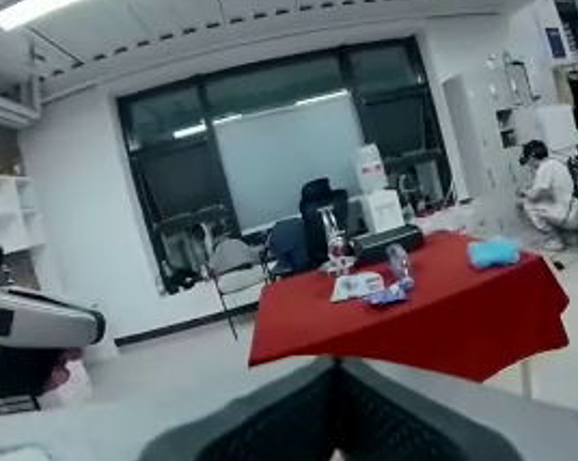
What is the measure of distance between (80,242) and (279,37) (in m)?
3.03

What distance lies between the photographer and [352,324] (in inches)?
30.57

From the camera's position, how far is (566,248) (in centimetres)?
231.4

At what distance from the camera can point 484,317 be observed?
0.74 metres

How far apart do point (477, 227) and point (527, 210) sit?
0.80m

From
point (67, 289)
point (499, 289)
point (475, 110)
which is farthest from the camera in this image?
point (67, 289)

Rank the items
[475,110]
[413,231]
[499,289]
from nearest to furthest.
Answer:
[499,289] < [413,231] < [475,110]

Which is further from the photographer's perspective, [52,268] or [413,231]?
[52,268]

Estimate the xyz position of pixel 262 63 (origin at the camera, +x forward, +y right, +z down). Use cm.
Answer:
(353.3, -34.9, -193.1)

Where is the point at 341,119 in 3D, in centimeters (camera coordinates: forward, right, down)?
(364.5, 60.3, -130.1)

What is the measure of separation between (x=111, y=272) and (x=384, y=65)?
393.7 centimetres

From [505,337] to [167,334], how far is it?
3.44m

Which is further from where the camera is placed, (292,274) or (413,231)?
(292,274)

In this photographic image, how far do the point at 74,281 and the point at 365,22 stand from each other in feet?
14.00

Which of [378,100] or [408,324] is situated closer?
[408,324]

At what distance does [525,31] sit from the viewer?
3.27 m

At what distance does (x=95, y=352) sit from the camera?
3192 millimetres

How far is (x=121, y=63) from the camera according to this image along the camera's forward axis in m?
3.08

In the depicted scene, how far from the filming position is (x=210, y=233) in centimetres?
369.5

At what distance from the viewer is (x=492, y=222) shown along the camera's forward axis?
308.4 cm

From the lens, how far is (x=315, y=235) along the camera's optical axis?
2957 millimetres

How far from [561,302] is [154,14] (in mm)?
3417

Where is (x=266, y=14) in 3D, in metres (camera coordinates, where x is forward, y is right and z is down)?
(2.978, -0.286, -2.221)
